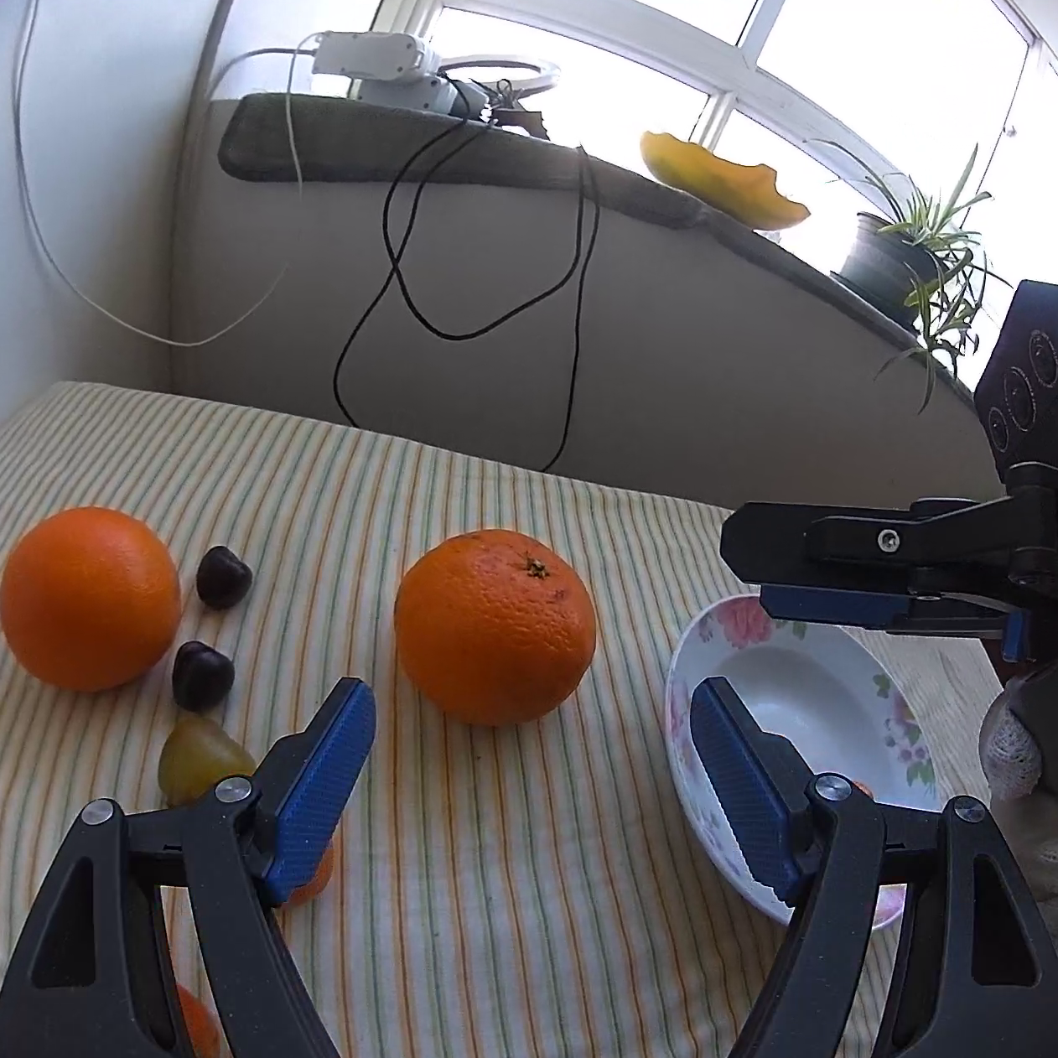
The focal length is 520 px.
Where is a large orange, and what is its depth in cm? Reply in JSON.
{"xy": [494, 620], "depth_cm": 15.9}
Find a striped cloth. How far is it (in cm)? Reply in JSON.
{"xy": [522, 915], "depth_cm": 13.8}
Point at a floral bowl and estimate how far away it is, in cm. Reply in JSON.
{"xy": [811, 685], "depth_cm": 24.3}
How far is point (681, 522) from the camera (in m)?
0.329
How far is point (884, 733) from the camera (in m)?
0.220
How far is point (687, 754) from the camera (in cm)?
17.5
